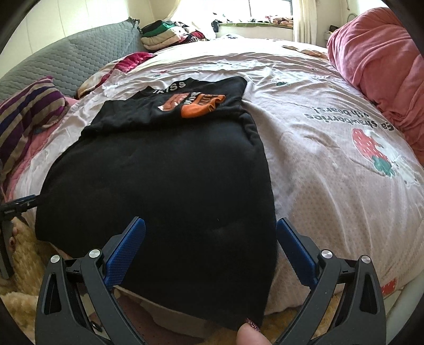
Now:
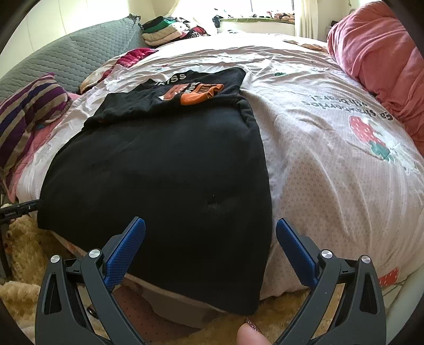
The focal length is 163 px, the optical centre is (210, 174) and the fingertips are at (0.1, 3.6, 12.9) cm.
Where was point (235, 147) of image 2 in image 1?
[239, 166]
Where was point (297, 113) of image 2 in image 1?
[301, 128]
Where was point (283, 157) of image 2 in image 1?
[289, 180]
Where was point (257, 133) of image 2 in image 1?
[262, 152]
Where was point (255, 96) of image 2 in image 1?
[258, 110]
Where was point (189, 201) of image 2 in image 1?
[193, 224]
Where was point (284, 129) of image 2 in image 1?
[291, 150]
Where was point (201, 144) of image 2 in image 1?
[203, 163]
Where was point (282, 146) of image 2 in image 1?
[288, 168]
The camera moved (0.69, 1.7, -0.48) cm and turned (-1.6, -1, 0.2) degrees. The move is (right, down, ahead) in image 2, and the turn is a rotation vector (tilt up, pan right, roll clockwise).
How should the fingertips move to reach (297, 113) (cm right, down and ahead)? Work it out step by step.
In image 1: (301, 128)
Lens distortion: too large to triangulate
Depth ≈ 19.1 cm
Right of the camera ≈ 12.0 cm
Down from the camera ≈ -8.5 cm
Offset = (right, down, depth) - fingertips = (12.0, -8.5, 19.1) - (0.1, 3.6, 12.9) = (11.9, -12.1, 6.2) cm
Between the fingers? no
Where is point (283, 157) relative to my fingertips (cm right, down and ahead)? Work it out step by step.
In image 1: (289, 180)
Lens distortion: too large to triangulate
Depth ≈ 14.0 cm
Right of the camera ≈ 6.7 cm
Down from the camera ≈ -1.6 cm
Offset = (right, down, depth) - fingertips = (6.7, -1.6, 14.0) - (0.1, 3.6, 12.9) = (6.6, -5.2, 1.1) cm
Between the fingers? no
